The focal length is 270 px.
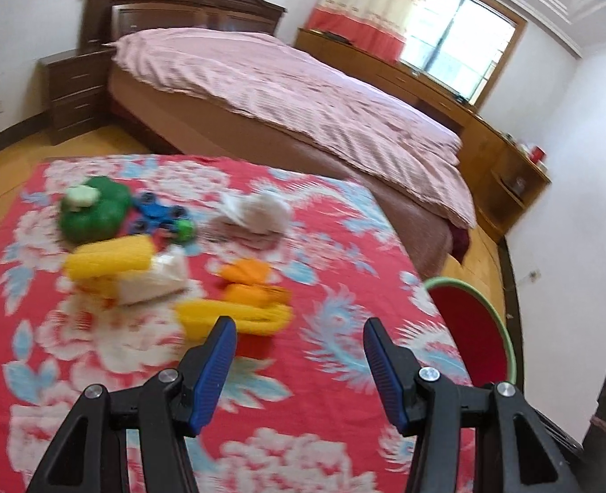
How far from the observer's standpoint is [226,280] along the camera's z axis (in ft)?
0.84

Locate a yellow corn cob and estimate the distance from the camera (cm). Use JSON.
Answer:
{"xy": [106, 260], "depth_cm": 16.5}

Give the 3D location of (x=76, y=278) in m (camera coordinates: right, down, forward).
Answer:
(-0.174, 0.023, 0.156)

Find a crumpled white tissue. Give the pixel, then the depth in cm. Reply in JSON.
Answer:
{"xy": [257, 215], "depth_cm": 28.8}

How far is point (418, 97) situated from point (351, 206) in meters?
2.84

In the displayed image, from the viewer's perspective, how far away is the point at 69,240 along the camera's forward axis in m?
0.21

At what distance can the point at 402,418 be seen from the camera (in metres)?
0.07

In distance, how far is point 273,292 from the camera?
0.24 meters

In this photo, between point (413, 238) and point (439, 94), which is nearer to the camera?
point (413, 238)

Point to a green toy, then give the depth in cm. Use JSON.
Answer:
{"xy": [93, 213], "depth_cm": 21.5}

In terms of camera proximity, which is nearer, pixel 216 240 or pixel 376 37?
pixel 216 240

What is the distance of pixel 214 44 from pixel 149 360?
184.3 centimetres

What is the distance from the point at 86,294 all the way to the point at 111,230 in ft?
0.24

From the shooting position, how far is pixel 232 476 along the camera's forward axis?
13.9 cm

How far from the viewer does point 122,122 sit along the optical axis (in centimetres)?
122.5

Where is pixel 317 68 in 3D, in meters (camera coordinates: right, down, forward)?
(0.110, -1.352, 1.760)

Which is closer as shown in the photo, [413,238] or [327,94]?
[413,238]

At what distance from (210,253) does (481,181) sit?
2.83 meters

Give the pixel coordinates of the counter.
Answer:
(84,380)

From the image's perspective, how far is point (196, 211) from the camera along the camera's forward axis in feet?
1.00

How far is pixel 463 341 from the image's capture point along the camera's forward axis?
0.45 meters
